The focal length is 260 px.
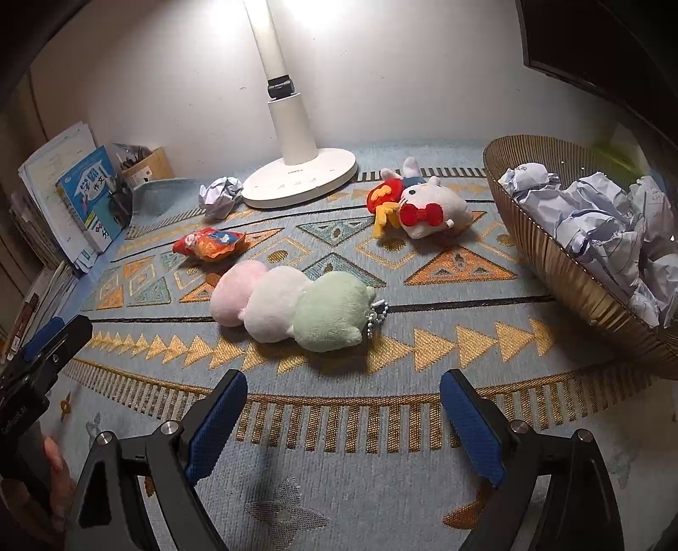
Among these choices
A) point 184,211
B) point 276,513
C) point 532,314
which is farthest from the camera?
point 184,211

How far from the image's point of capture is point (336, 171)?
277 mm

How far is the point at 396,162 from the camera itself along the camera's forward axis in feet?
1.010

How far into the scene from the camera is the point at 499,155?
162 mm

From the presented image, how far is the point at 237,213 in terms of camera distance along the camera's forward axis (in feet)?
0.963

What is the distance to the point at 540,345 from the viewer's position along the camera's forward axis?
12.4 cm

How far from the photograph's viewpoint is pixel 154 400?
0.147 meters

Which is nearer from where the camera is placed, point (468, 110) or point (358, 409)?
point (358, 409)

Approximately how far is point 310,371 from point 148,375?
140 mm

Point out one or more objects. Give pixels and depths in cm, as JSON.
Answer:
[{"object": "cat plush", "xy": [428, 208], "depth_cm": 17.0}, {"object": "patterned mat", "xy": [339, 424], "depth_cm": 12.3}, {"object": "three-lobed plush", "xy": [293, 307], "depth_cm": 14.8}, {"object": "basket", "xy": [551, 254], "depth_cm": 8.8}, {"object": "red snack packet", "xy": [210, 244], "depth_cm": 20.6}]

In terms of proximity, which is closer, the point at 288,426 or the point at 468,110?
the point at 288,426

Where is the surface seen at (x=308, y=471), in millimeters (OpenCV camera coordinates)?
(-16, 85, 109)

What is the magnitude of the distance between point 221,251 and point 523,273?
0.815ft

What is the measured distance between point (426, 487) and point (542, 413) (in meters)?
0.073

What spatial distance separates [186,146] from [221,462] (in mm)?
496

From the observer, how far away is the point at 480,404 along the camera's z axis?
7.5 cm

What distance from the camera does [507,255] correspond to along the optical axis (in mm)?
174

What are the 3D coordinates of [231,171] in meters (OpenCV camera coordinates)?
(-0.199, -0.231, 0.398)
